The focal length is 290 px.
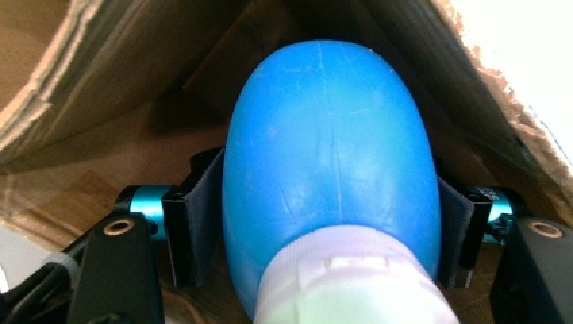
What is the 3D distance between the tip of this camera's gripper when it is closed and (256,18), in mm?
134

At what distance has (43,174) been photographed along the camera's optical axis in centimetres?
8.0

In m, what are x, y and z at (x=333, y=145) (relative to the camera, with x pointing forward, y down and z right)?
(0.070, -0.004, 0.011)

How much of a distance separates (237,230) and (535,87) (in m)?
0.257

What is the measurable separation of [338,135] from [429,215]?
3.1 centimetres

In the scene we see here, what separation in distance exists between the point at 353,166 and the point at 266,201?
2.2 centimetres

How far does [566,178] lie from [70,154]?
0.435ft

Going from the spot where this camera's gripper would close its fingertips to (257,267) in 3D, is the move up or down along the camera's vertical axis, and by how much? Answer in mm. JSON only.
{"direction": "down", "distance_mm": 17}

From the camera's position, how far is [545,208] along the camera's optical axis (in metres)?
0.068

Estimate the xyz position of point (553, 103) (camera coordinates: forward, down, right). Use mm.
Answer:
(223, -45, 204)

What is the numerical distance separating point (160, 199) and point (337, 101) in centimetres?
5.2

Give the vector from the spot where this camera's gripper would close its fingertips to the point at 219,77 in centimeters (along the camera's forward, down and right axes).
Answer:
(9.4, -6.7, -5.7)

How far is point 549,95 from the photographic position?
221 mm

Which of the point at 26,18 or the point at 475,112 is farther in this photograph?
the point at 26,18

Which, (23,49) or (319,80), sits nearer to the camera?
(319,80)

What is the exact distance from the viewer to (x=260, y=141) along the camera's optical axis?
0.242 ft

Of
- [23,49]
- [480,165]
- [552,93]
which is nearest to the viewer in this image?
[480,165]

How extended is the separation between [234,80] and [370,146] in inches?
6.24

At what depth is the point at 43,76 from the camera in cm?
5.6

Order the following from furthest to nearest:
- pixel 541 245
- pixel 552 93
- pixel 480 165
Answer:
pixel 552 93 > pixel 480 165 > pixel 541 245

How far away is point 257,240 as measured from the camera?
0.226ft

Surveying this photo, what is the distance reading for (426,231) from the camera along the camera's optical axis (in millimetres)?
73

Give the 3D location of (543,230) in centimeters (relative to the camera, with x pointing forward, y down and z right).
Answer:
(6.5, 1.5, 5.8)

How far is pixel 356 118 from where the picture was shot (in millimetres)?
72

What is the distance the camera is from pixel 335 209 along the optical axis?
6.7 centimetres

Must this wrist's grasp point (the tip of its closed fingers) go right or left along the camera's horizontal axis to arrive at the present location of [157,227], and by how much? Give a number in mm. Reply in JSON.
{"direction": "left", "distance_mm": 43}

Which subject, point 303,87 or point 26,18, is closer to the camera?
point 303,87
